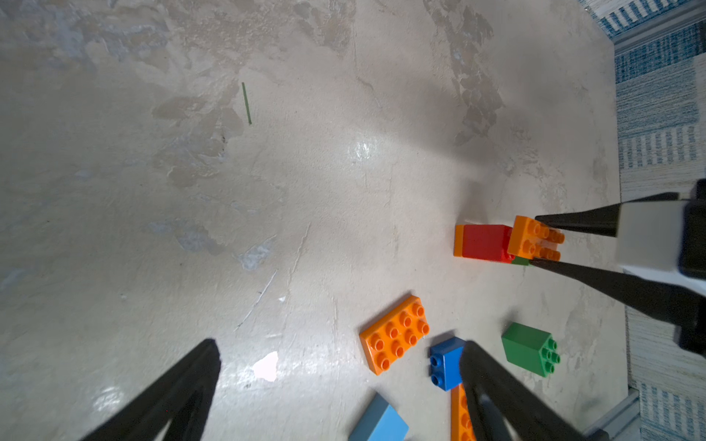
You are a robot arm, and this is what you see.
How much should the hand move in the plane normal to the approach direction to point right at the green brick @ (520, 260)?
Right: 16.6 centimetres; down: 5.1 centimetres.
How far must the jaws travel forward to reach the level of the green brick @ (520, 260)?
12.3 centimetres.
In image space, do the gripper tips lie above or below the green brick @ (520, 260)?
Below.
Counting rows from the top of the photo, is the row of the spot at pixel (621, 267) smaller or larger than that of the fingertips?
Smaller.
